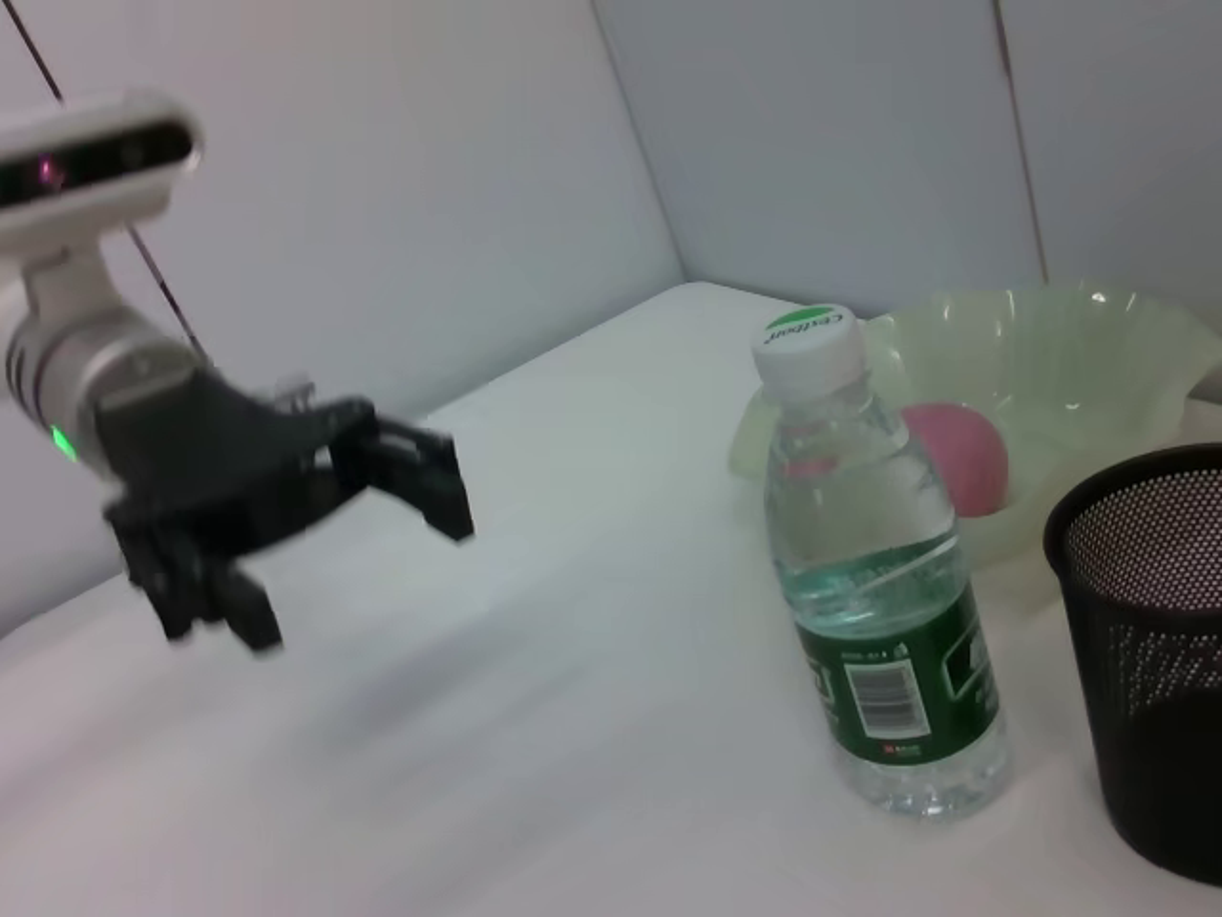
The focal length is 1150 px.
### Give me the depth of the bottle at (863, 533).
35.2 centimetres

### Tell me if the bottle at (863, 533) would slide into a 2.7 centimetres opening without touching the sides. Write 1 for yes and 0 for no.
0

